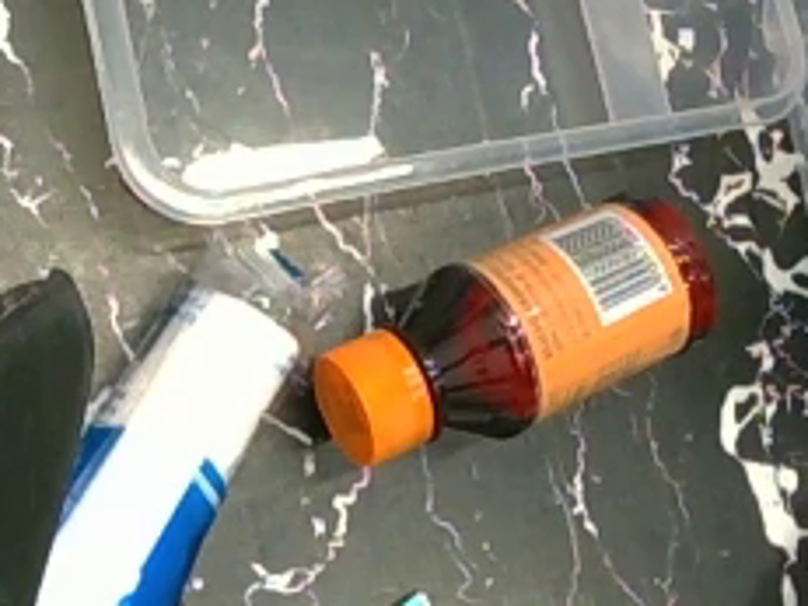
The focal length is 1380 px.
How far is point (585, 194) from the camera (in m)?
0.39
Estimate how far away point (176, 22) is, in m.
0.34
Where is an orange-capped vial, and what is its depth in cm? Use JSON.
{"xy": [505, 338], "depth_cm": 31.7}
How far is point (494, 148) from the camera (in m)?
0.35
